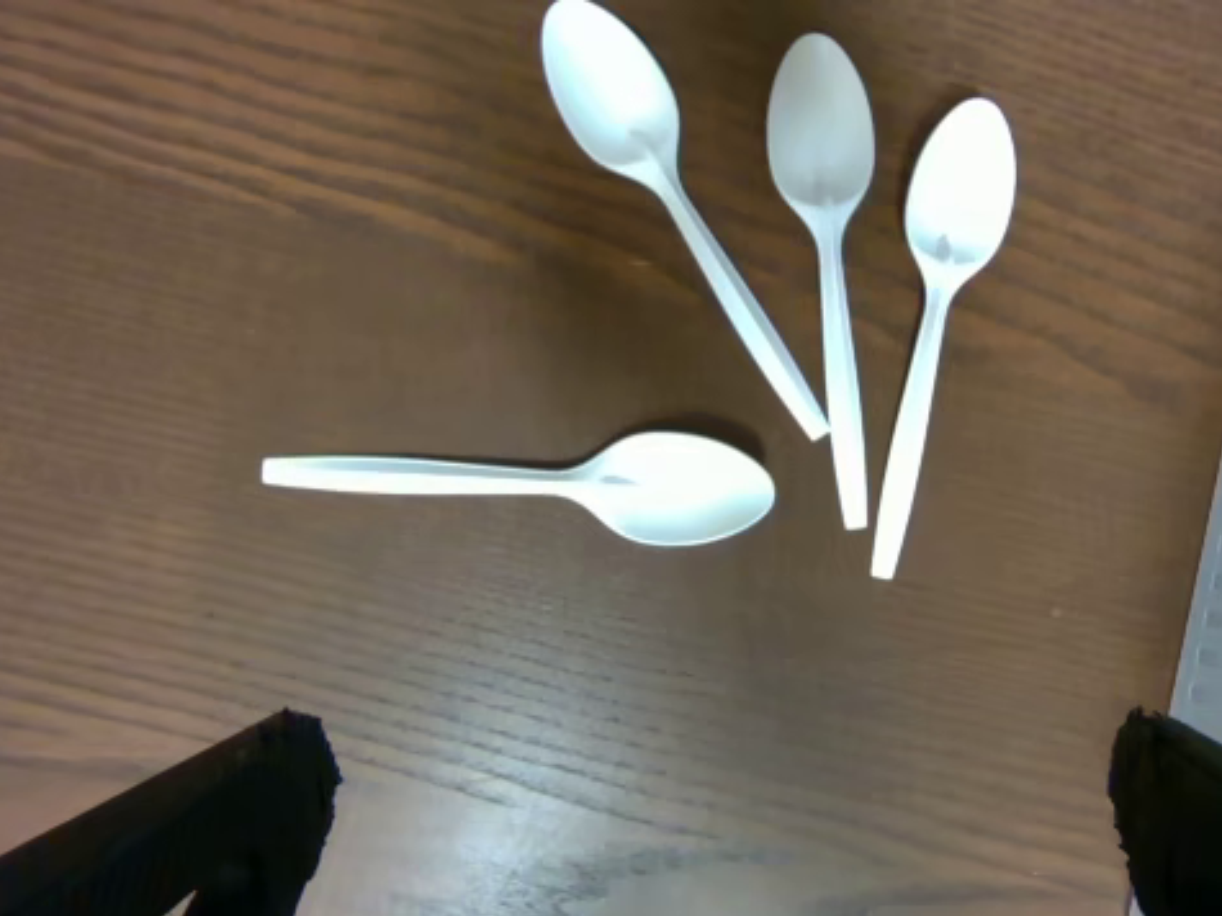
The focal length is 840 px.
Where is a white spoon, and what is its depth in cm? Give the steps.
Location: (675, 490)
Edge pixels: (322, 488), (773, 488)
Apparent size = 773 - 322 = 451 px
Real size ≈ 15.0 cm
Distance = focal length × real size / apparent size = 840 × 15.0 / 451 = 27.9 cm
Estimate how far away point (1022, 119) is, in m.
0.305
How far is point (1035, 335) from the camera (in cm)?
30.4
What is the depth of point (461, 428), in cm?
28.3
